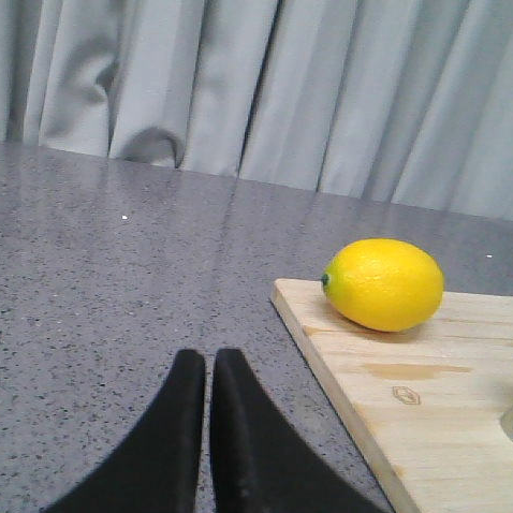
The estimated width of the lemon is 8.2 centimetres.
